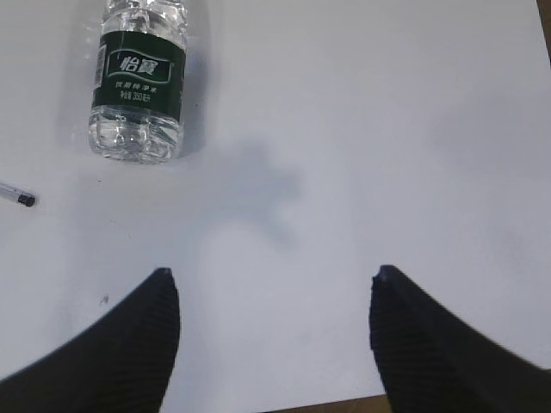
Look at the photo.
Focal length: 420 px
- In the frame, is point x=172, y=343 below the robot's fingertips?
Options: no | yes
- yes
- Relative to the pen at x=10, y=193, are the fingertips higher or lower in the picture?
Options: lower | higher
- lower
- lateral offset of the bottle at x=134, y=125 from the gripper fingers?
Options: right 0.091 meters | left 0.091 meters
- left 0.091 meters
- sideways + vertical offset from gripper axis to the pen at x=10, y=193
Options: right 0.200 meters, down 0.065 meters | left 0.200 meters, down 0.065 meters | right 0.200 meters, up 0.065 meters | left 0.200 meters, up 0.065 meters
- left 0.200 meters, down 0.065 meters
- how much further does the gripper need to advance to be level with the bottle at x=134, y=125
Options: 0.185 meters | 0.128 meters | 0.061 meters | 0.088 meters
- 0.185 meters
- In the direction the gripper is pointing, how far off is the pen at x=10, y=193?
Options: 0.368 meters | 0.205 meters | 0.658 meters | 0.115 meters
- 0.205 meters
